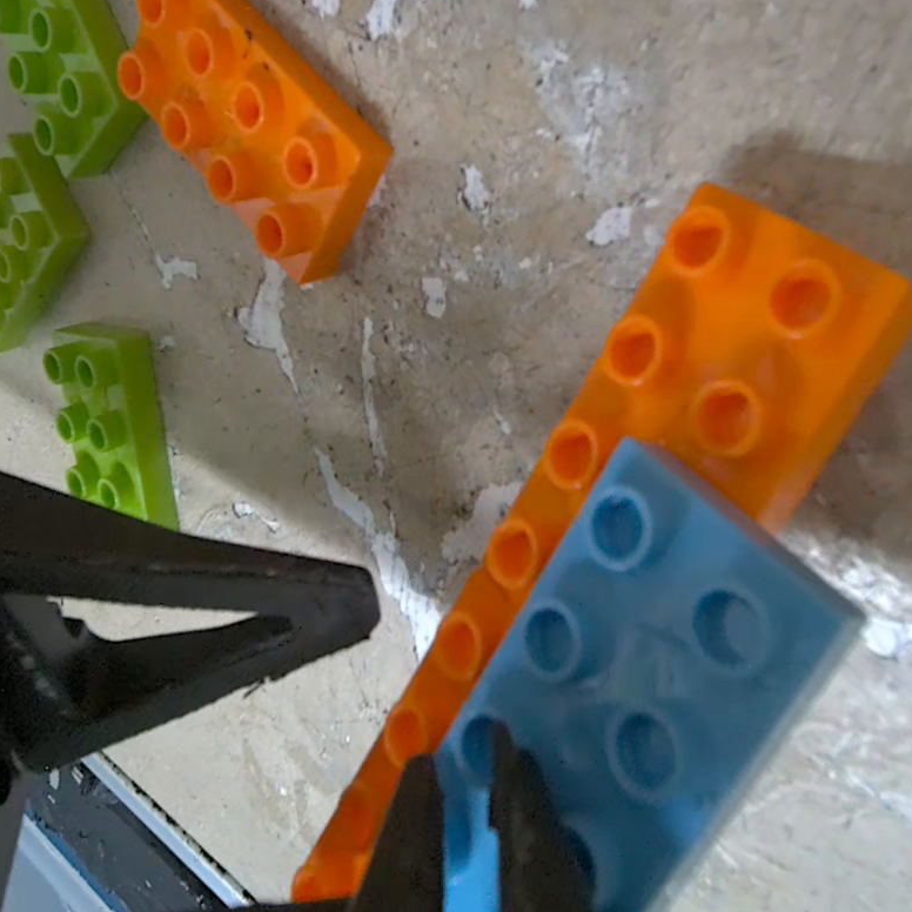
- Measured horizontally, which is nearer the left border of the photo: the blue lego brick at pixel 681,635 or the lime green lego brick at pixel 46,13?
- the lime green lego brick
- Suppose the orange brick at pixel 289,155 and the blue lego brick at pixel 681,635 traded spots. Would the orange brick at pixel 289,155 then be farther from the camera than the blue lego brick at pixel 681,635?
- no
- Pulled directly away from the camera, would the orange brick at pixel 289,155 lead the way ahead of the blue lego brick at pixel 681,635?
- yes
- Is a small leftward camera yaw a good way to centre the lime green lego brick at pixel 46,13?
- yes
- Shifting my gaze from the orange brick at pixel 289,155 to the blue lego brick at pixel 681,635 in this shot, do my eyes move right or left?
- right
